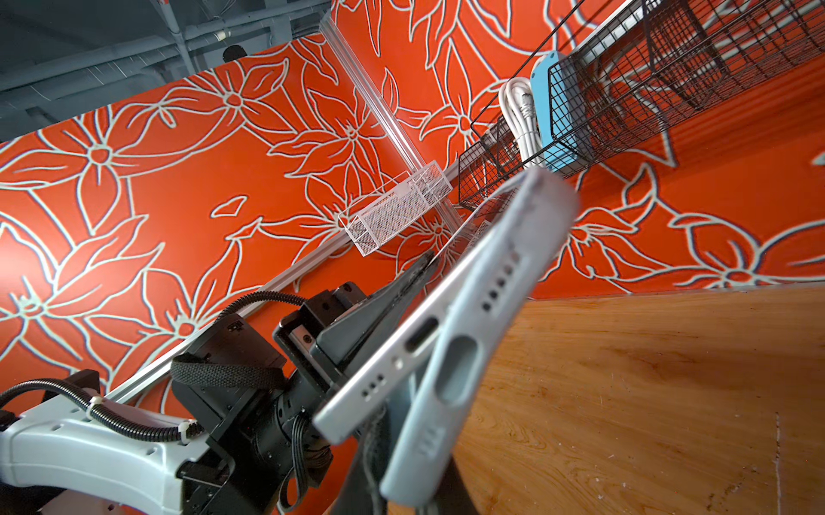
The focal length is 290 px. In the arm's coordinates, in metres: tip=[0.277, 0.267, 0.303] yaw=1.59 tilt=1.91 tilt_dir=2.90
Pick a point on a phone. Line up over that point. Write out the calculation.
Phone: at (383, 370)
Where the gripper would land: below the picture
Offset right in the picture ≈ 0.015 m
Offset up in the picture ≈ -0.039 m (as if seen from straight overhead; perspective puts the point's pixel above the landing spot)
Picture right, in the arm's axes = (cos(yaw), sin(yaw)) = (cos(1.59), sin(1.59)) = (-0.019, 1.000)
Picture up, in the arm's axes = (-sin(yaw), cos(yaw)) = (-1.000, -0.019)
Move = offset right · picture right + offset up · picture up = 0.015 · (-0.019, 1.000) + (-0.039) · (-1.000, -0.019) = (0.039, 0.016) m
Target = tip + move = (0.277, 0.267) + (0.039, 0.016) = (0.316, 0.283) m
Length of the move = √(0.039² + 0.016²) = 0.042 m
Lined up already (within 0.02 m)? 0.042 ≥ 0.02, so no
